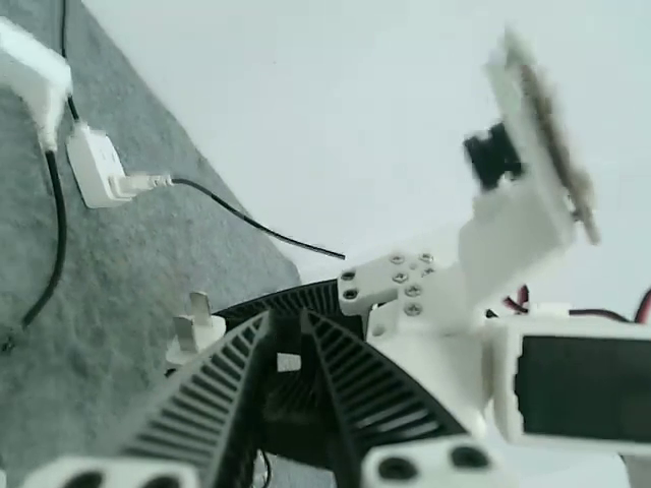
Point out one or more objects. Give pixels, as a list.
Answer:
- loose plug [193,328]

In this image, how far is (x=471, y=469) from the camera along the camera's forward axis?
0.239ft

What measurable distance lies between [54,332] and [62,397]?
0.093 feet

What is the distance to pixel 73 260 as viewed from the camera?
22.8cm

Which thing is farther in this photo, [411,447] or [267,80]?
[267,80]

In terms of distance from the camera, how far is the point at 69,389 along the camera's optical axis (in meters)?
0.209

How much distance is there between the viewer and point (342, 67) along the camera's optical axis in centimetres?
45.4

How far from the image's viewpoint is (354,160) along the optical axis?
21.14 inches

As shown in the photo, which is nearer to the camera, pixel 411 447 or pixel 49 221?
pixel 411 447

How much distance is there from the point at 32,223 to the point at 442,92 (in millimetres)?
402

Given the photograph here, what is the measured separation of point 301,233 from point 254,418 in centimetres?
53.2

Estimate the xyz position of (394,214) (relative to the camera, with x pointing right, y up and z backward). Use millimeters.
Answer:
(103, 33, -604)

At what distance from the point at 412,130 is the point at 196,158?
0.238m

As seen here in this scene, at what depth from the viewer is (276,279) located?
0.547m

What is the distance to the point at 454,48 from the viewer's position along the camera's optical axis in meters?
0.453

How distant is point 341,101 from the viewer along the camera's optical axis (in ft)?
1.571

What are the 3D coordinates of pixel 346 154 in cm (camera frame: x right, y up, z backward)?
(3.5, 9.8, -53.0)

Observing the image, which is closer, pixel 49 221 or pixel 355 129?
pixel 49 221
